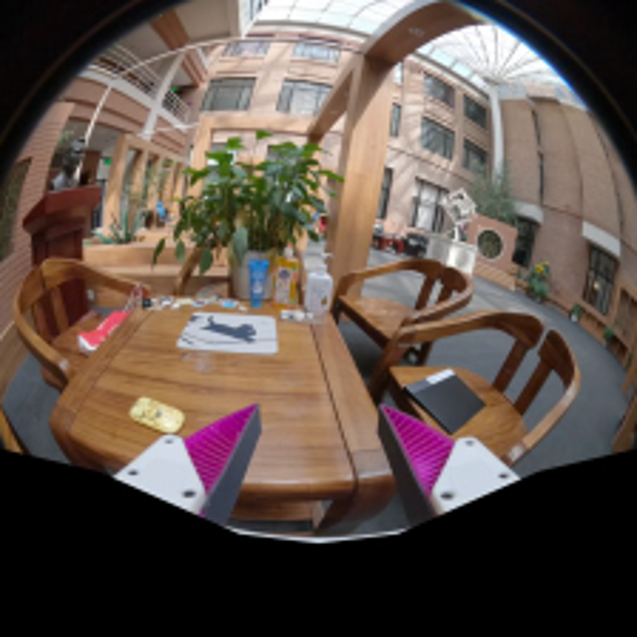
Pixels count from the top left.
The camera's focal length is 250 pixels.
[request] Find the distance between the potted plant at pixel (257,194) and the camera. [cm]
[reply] 117cm
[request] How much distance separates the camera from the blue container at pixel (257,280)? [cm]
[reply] 79cm
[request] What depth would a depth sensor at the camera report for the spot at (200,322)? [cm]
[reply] 66cm
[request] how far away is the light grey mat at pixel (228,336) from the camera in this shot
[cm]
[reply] 62cm
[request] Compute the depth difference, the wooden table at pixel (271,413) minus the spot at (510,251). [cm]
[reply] -542cm
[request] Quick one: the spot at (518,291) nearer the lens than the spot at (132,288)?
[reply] no
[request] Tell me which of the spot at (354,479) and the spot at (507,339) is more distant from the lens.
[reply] the spot at (507,339)
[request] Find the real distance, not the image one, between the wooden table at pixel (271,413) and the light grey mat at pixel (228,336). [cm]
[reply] 28cm
